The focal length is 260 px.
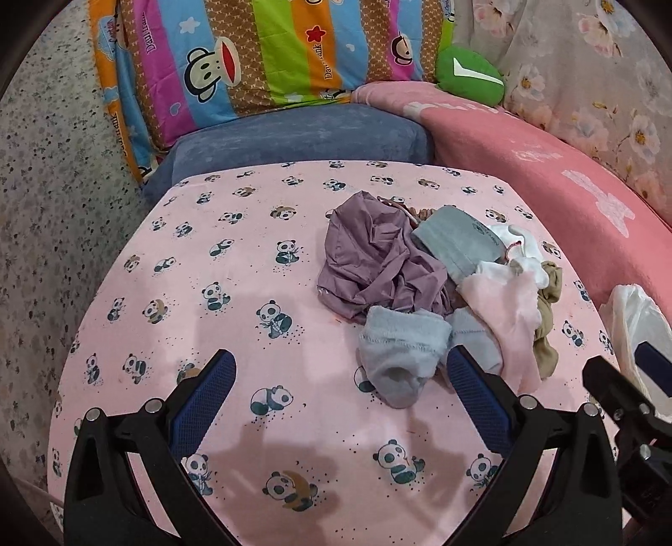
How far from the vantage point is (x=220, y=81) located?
562 millimetres

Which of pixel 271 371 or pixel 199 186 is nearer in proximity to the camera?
pixel 271 371

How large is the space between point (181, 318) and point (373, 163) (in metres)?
0.38

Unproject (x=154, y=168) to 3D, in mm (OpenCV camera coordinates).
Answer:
(-639, -364, 653)

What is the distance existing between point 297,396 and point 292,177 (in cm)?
32.6

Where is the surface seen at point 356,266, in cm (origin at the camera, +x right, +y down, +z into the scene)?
(1.2, -0.8, 21.7)

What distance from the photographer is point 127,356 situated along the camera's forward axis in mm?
181

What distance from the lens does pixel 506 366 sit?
0.459 feet

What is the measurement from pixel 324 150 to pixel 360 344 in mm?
506

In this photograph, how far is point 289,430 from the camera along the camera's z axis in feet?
0.51

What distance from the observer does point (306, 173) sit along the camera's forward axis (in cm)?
39.3

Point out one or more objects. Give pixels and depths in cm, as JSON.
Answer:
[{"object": "striped monkey-print pillow", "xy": [252, 63], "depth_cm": 56.9}, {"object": "blue cushion", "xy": [303, 135], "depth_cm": 55.6}, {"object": "green plush", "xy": [468, 74], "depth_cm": 79.1}, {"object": "light pink cloth", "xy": [510, 311], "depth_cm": 15.0}, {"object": "mauve garment", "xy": [370, 256], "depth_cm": 21.8}]

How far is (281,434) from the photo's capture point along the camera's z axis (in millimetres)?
153

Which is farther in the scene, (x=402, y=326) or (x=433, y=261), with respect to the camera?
(x=433, y=261)

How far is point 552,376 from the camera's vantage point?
165mm

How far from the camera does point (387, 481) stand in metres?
0.13

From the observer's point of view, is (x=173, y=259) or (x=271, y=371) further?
(x=173, y=259)

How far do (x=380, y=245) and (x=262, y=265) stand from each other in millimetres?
124
